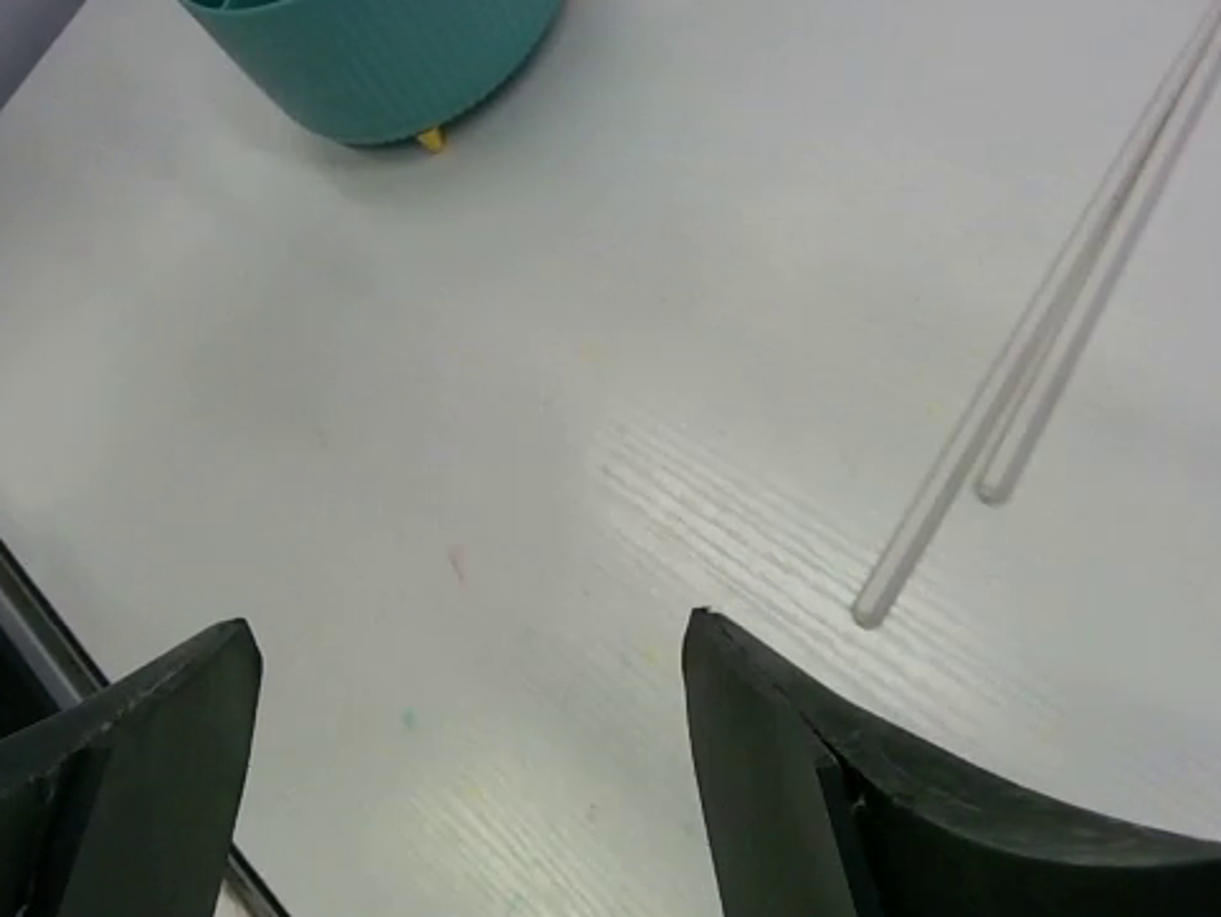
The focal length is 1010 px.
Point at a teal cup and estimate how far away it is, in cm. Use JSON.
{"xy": [378, 54], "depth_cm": 35.8}
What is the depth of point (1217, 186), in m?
0.283
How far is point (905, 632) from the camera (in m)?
0.278
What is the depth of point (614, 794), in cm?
29.6
